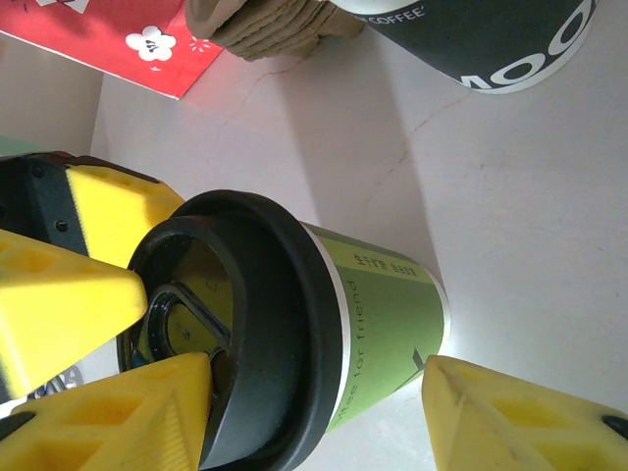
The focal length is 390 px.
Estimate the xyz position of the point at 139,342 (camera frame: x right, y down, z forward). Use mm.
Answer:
(-56, 35, 124)

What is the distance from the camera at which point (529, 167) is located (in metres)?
0.165

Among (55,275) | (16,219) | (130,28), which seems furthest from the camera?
(130,28)

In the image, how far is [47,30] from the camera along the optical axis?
0.294 meters

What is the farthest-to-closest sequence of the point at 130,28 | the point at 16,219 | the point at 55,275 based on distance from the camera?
the point at 130,28, the point at 16,219, the point at 55,275

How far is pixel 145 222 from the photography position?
0.167 m

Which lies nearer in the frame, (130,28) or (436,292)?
(436,292)

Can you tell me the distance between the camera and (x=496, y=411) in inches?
2.59

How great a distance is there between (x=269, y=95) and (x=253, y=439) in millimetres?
257

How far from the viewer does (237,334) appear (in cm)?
8.9

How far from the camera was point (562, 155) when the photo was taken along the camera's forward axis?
157mm

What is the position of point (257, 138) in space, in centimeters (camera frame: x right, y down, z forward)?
(-4.2, -7.5, 30.0)

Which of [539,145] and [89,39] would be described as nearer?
[539,145]

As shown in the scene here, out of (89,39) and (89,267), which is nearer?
(89,267)

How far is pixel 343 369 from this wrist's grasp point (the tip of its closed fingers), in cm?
1.1

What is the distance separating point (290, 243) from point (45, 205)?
0.131 metres

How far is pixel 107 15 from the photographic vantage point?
291mm

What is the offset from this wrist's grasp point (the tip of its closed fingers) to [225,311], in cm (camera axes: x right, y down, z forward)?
(-2.5, -1.3, 0.9)

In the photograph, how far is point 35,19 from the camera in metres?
0.285

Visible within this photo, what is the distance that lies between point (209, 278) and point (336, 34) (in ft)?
0.610

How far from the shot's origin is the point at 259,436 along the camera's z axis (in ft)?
0.311

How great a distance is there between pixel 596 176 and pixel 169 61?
1.096 feet

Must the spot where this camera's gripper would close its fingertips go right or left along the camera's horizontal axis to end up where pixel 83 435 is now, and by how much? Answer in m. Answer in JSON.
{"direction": "left", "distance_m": 0.036}

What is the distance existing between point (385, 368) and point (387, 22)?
0.360ft

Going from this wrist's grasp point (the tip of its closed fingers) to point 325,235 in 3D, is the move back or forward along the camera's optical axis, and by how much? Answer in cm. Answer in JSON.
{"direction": "forward", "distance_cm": 2.7}

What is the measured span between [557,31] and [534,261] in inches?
3.43

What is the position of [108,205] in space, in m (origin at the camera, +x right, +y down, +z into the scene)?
(-0.089, -0.013, 0.167)
